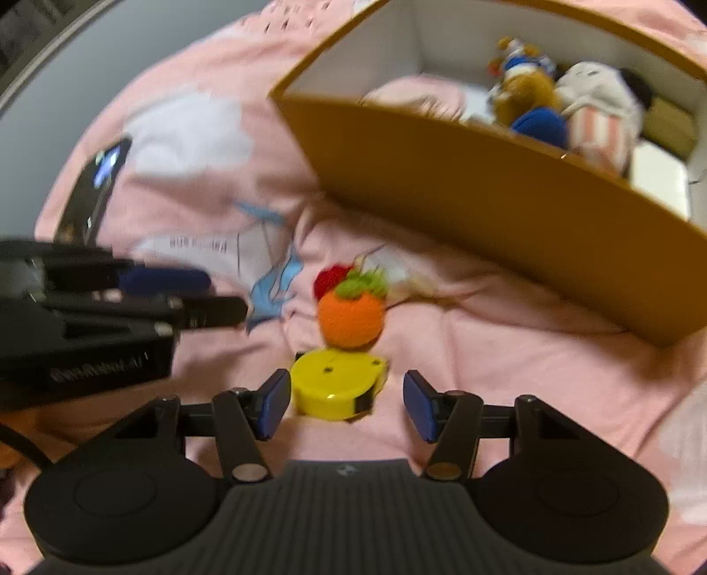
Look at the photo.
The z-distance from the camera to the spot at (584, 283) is 161 millimeters.
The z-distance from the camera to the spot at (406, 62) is 269 millimeters.
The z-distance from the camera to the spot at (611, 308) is 160 millimeters.
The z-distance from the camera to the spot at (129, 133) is 214 millimeters.
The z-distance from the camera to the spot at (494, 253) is 197 millimeters.
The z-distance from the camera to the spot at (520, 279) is 194 millimeters.
